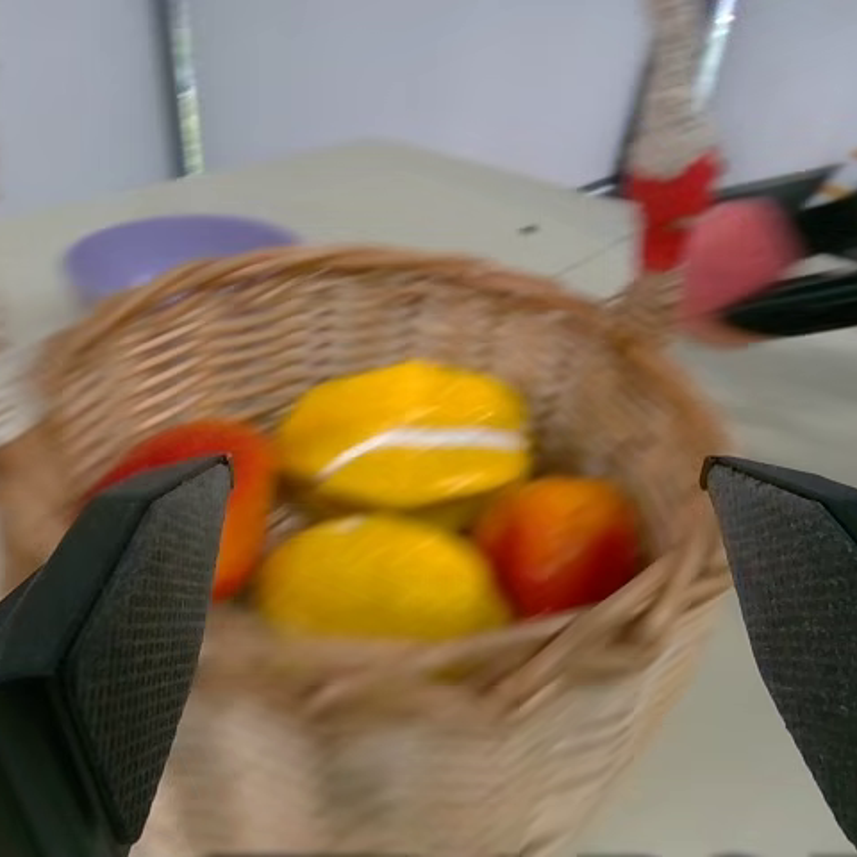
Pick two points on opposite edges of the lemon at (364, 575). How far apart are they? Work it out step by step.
Physical size ≈ 7.1 cm
Edges: (260, 570), (494, 582)
Size in the image = sqrt((494 - 260)^2 + (582 - 570)^2) = 234 px
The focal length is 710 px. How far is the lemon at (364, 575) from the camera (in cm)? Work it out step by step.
Depth = focal length * physical size / size in the image = 710 * 7.1 / 234 = 21.5 cm
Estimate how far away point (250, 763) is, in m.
0.13
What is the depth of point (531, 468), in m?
0.28
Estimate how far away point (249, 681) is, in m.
0.12
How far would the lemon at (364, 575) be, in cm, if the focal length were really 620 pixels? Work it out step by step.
Depth = focal length * physical size / size in the image = 620 * 7.1 / 234 = 18.8 cm
